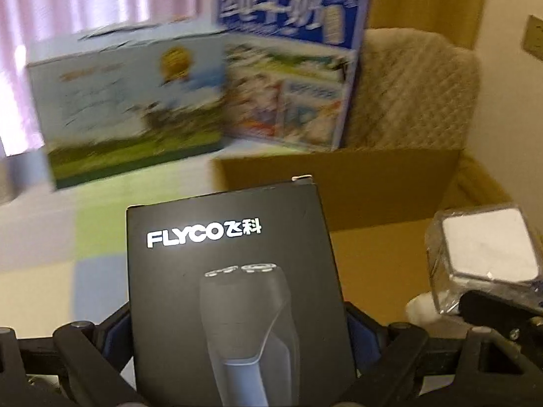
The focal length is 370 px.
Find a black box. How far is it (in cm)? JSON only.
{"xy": [239, 312], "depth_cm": 12.3}
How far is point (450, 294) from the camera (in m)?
0.170
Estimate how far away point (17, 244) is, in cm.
42.5
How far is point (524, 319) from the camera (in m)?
0.128
